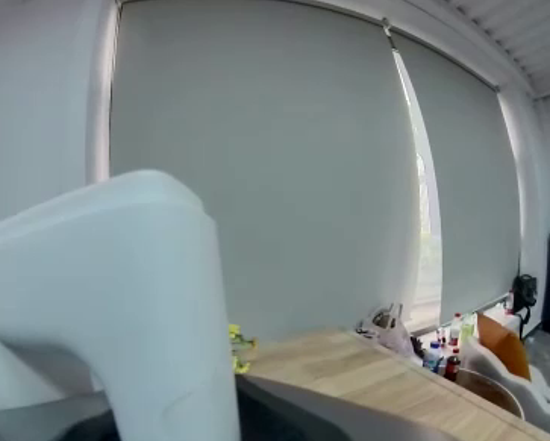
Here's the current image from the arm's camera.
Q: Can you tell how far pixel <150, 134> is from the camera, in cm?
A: 87.8
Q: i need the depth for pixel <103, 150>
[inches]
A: 30.2
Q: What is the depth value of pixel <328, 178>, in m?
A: 1.165
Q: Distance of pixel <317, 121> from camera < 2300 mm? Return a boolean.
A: true
